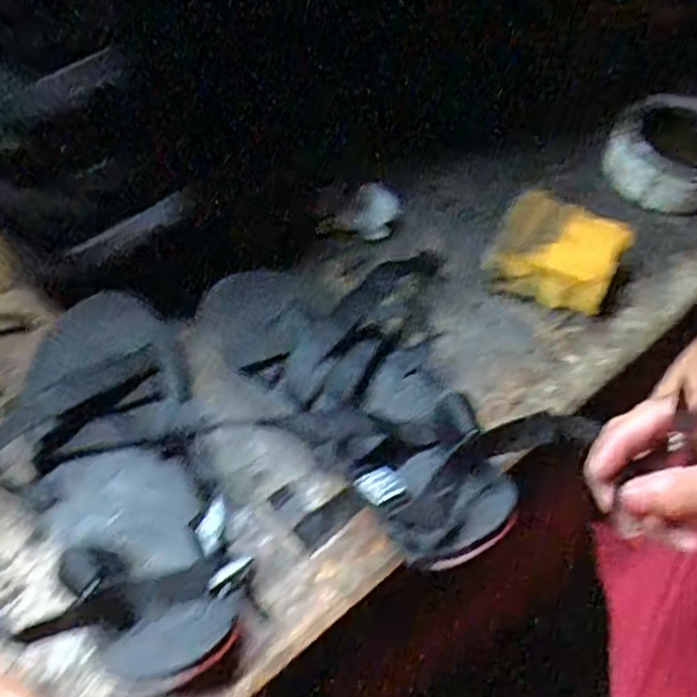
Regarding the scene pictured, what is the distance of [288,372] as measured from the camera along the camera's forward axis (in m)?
0.474

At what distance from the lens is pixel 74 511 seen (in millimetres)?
424

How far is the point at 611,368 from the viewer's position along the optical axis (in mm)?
535

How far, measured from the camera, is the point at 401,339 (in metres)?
0.508

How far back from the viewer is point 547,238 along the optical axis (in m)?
0.535

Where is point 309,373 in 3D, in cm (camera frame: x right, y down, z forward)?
(-2.5, 1.6, 47.0)

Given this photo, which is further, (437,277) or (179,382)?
(437,277)

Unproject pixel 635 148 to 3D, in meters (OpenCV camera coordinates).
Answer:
(0.232, -0.161, 0.584)

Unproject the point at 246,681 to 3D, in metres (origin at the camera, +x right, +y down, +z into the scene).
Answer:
(-0.058, 0.188, 0.408)

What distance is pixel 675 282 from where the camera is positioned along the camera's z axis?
22.39 inches

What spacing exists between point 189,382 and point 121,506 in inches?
3.72

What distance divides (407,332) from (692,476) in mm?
220

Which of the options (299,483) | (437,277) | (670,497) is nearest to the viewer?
(670,497)

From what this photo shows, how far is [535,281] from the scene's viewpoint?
0.539m

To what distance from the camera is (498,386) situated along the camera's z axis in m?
0.513

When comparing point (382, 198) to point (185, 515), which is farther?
point (382, 198)

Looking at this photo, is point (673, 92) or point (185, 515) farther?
point (673, 92)

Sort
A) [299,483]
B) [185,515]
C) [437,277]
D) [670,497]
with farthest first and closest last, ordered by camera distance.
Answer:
1. [437,277]
2. [299,483]
3. [185,515]
4. [670,497]

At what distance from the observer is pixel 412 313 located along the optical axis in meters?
0.525

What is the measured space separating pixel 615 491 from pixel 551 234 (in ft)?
0.791

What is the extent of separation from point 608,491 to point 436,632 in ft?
1.099

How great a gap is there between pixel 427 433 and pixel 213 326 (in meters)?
0.164

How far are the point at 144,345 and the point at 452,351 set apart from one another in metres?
0.214
